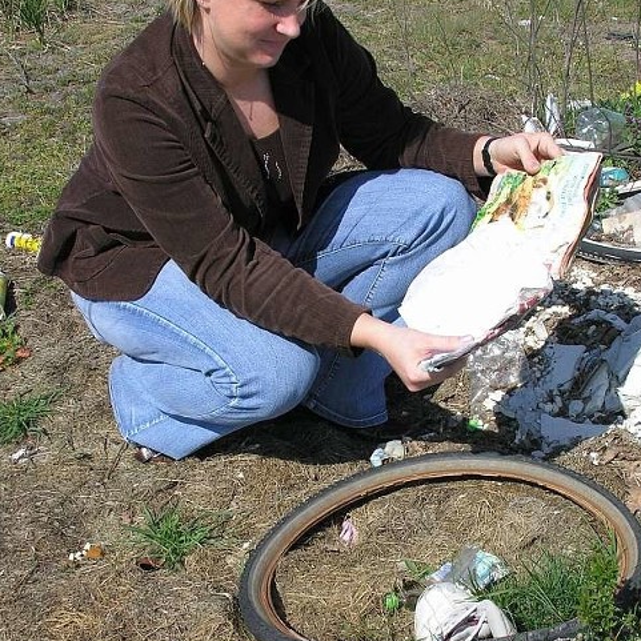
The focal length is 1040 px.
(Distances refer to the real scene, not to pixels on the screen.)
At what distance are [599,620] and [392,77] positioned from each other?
15.7 ft

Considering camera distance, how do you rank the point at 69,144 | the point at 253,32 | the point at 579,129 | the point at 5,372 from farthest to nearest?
the point at 69,144
the point at 579,129
the point at 5,372
the point at 253,32

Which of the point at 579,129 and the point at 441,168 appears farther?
the point at 579,129

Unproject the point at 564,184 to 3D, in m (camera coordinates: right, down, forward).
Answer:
(0.62, -0.35, 2.63)

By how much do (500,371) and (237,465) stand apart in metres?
0.93

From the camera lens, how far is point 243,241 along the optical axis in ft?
8.79

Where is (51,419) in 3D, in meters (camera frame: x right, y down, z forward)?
(-0.89, 0.32, 3.47)

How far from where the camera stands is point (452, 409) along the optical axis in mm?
3385

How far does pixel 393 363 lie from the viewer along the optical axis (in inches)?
96.1

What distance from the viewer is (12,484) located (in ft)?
10.5

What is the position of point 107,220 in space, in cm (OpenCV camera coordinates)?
(-59, -28, 292)

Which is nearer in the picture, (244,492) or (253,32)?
(253,32)

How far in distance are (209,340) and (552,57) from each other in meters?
4.39

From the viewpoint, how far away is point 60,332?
3.95 meters

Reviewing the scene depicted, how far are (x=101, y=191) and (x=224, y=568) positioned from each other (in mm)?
1087

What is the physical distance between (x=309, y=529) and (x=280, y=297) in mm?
679

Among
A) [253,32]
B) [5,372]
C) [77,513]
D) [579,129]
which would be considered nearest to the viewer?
[253,32]

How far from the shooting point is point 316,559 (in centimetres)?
288

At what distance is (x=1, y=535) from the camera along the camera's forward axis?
9.78ft

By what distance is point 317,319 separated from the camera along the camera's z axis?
2.57 metres

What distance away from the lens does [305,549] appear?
114 inches

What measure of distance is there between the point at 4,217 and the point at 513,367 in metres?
2.62

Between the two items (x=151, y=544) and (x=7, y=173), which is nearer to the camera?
(x=151, y=544)
